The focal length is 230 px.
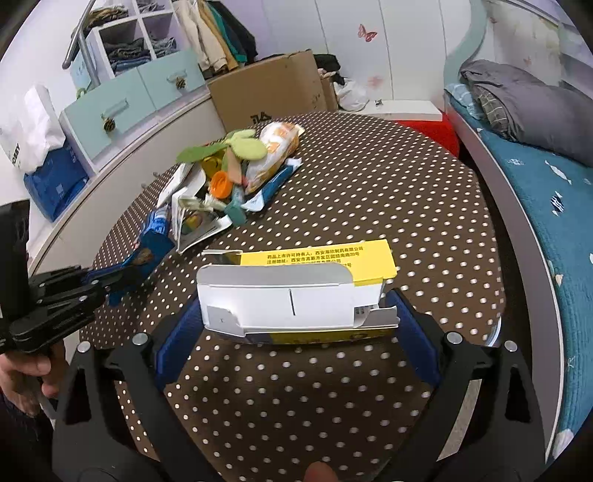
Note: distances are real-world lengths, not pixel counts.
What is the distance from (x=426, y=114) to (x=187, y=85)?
1.289 meters

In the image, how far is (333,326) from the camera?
0.342 ft

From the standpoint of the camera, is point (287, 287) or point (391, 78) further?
point (391, 78)

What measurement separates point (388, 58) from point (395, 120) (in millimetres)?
483

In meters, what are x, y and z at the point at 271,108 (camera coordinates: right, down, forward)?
(-0.109, -0.569, 0.868)

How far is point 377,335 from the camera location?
0.115 metres

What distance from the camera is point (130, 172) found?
1.987 ft

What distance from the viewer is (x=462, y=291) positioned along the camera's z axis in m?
0.122

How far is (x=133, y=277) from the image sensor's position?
0.589ft

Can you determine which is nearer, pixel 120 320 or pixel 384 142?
pixel 120 320

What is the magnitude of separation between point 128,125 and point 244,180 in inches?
31.37

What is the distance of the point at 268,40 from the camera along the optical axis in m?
1.065

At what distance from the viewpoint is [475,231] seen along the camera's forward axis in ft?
0.478

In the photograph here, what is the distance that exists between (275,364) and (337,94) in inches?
55.27

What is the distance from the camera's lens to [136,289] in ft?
0.667

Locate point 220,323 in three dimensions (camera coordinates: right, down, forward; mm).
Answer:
(-39, 43, 107)

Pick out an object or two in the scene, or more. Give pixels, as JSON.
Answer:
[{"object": "bed", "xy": [549, 207]}]
